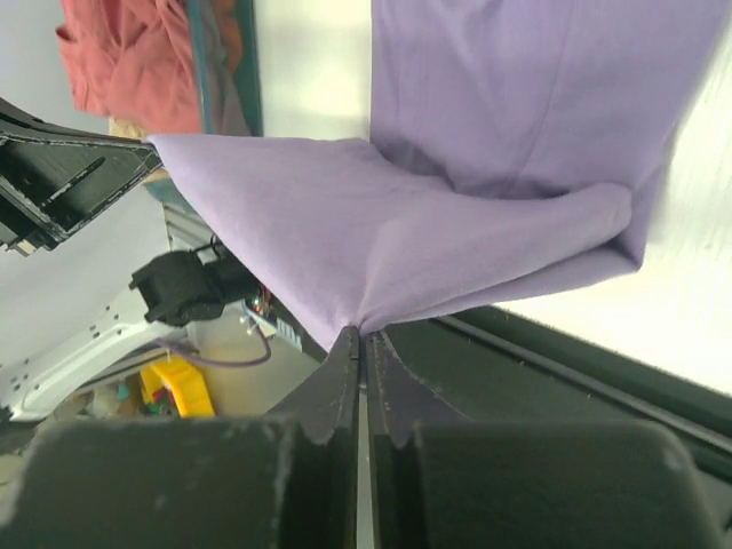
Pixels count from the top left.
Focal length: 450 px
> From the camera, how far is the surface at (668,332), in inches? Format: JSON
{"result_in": 11.2}
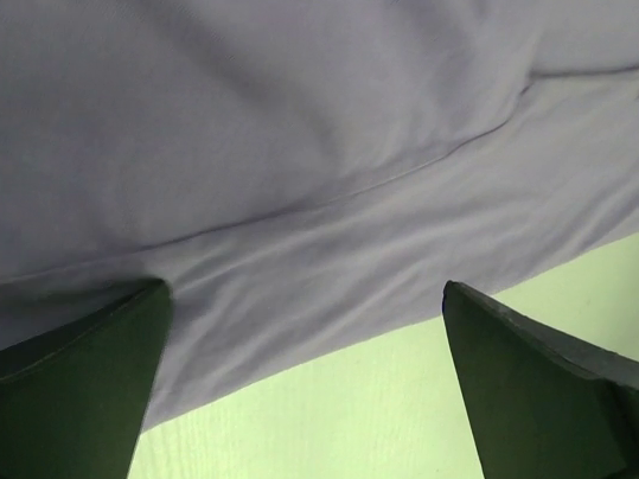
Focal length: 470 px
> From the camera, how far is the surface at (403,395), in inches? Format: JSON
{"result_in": 10.3}
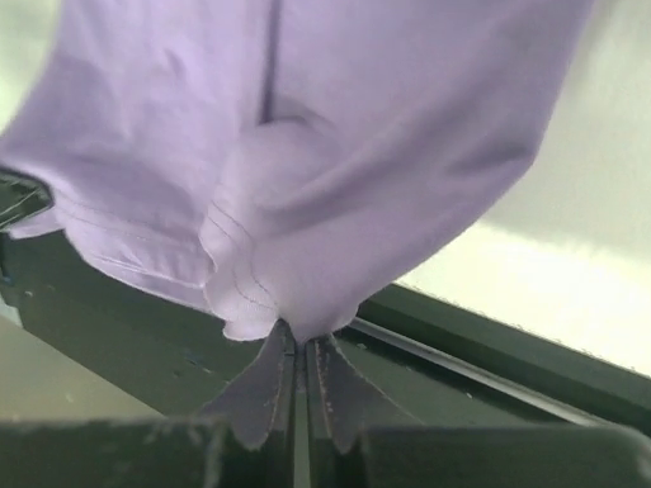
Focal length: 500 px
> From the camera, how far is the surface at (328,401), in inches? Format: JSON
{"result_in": 3.3}
